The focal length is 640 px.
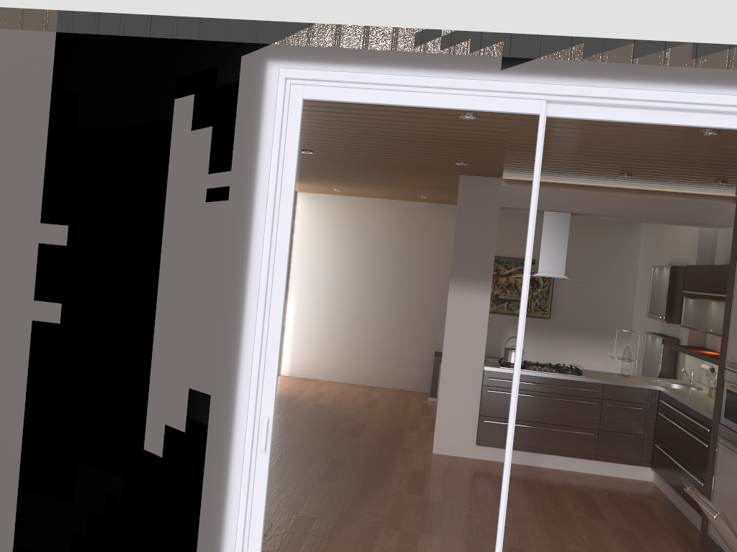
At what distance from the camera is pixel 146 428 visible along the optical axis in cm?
288

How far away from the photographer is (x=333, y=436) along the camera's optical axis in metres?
6.42

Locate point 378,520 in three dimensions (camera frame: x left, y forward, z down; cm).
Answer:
(-7, 444, 171)

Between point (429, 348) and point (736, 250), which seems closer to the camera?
point (736, 250)

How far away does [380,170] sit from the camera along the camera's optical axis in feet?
20.8

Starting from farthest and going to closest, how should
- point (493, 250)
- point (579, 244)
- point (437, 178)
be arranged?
point (579, 244)
point (437, 178)
point (493, 250)

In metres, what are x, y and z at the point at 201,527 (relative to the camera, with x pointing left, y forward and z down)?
(0.75, 2.86, 1.13)

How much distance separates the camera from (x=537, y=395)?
597 cm

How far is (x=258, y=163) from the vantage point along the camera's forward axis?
281 cm

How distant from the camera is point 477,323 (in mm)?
6106

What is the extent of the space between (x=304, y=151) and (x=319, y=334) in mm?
4212

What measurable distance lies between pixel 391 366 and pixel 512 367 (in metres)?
3.32

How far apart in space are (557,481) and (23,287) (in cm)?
462

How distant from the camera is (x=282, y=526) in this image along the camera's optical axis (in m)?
4.20

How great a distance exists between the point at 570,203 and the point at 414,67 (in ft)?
12.1

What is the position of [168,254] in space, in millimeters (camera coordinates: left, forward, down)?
(899, 2863, -98)

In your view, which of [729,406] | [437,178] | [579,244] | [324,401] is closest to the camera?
[729,406]

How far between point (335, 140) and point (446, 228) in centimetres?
434

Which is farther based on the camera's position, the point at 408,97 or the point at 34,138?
the point at 34,138

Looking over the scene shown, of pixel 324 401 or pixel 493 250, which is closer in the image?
pixel 493 250

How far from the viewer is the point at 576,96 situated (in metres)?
2.66

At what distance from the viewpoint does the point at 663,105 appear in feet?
8.59

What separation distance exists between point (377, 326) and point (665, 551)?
529 cm
